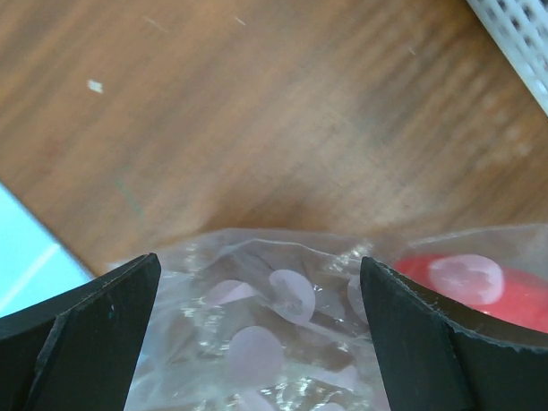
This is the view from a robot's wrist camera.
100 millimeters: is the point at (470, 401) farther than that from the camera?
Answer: No.
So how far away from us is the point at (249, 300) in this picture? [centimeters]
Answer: 19.3
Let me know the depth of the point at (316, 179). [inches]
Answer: 7.5
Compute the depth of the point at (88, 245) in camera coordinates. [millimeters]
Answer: 197
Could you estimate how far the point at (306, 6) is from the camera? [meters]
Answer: 0.187
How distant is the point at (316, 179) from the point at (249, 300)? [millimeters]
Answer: 76
